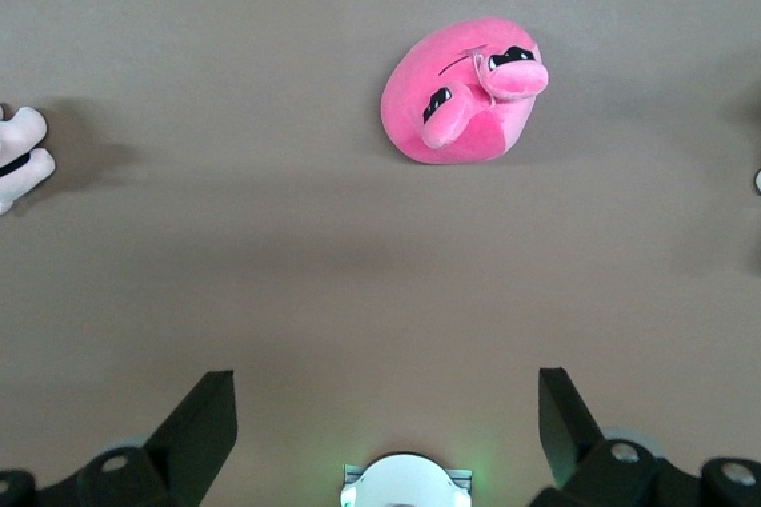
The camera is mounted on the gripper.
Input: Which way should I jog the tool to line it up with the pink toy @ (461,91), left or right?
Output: right
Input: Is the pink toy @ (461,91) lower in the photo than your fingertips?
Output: no
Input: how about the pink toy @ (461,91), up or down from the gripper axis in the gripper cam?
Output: up
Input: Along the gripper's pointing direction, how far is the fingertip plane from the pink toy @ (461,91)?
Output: about 29.8 centimeters
